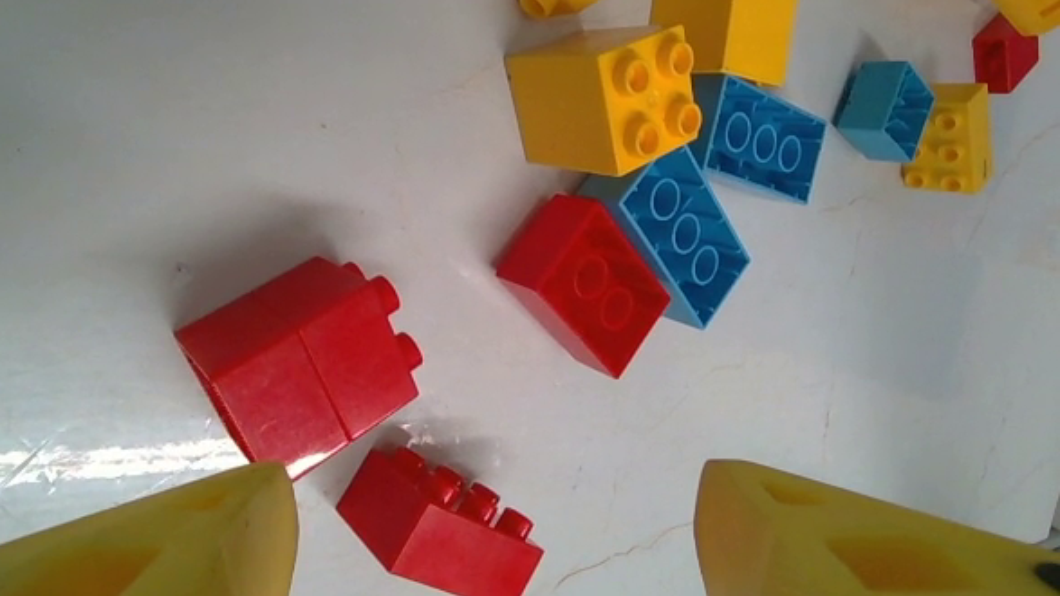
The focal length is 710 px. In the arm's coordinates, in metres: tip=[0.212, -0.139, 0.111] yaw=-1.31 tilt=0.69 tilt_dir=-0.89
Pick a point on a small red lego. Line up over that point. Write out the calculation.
Small red lego: at (441, 526)
Spot straight below the gripper: (302, 359)
Gap right in the picture ≈ 0.033 m
Gap up in the picture ≈ -0.052 m
Picture right, in the arm's axes = (cos(yaw), sin(yaw)) = (cos(-1.31), sin(-1.31)) = (0.258, -0.966)
Picture up, in the arm's axes = (-sin(yaw), cos(yaw)) = (0.966, 0.258)
Move = gap right · picture right + gap up · picture up = 0.033 · (0.258, -0.966) + (-0.052) · (0.966, 0.258) = (-0.042, -0.045) m
Target = tip + move = (0.212, -0.139) + (-0.042, -0.045) = (0.170, -0.184) m
Distance to move = √((-0.042)² + (-0.045)²) = 0.062 m
Already lined up (within 0.02 m)? 0.062 ≥ 0.02, so no
